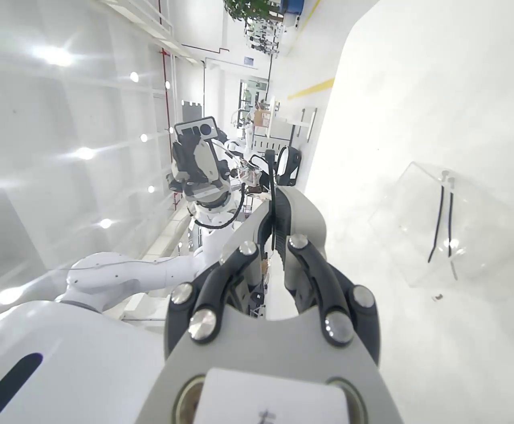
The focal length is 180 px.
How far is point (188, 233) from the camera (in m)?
6.950
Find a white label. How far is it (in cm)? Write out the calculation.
Location: (233, 396)
Endpoints: (200, 396), (344, 396)
Apparent size = 344 - 200 = 144 px
Real size ~ 3.6 cm
Distance = focal length * real size / apparent size = 180 * 3.6 / 144 = 4.5 cm
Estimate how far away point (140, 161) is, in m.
5.506
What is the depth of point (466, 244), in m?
0.167
